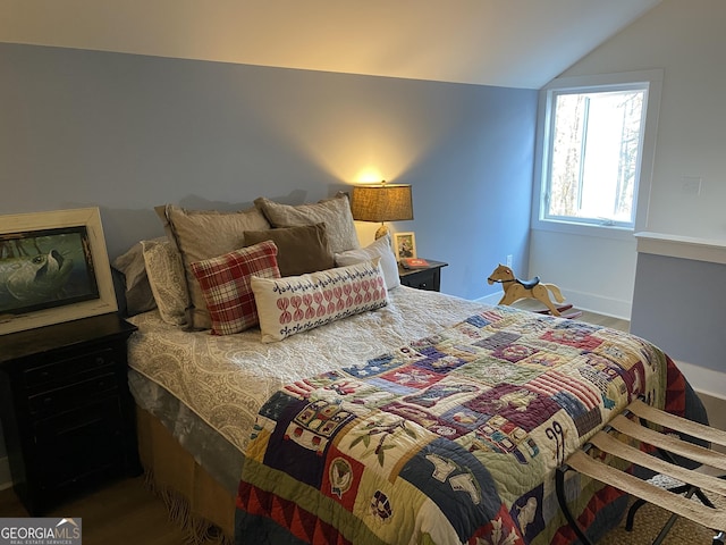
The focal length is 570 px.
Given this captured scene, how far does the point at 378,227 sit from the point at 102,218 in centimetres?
177

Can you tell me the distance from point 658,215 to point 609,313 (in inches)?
34.8

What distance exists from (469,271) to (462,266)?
0.12 m

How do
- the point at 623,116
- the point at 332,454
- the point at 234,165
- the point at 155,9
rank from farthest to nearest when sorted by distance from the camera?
the point at 623,116
the point at 234,165
the point at 155,9
the point at 332,454

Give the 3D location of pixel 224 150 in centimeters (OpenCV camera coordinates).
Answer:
(-72, -63, 296)

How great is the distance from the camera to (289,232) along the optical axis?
2.66m

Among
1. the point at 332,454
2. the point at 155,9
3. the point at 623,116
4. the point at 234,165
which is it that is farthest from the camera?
the point at 623,116

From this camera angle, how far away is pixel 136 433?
2.46 meters

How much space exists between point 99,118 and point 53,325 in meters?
0.92

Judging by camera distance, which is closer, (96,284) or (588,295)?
(96,284)

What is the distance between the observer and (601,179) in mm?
4789

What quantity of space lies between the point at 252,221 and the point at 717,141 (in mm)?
3314

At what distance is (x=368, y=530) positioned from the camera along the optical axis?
1417 mm

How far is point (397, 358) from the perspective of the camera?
6.95ft

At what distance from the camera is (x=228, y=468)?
6.20 ft

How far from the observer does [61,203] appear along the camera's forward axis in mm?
2473

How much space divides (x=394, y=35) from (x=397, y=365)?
2.06 m

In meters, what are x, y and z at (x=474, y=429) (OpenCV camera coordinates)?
(0.31, 0.44, 1.58)

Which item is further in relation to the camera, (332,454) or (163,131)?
(163,131)

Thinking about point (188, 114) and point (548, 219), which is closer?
point (188, 114)

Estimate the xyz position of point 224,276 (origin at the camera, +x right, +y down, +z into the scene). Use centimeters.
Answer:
(-57, 2, 233)

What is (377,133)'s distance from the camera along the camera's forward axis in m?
3.71

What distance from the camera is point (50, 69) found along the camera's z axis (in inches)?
93.3
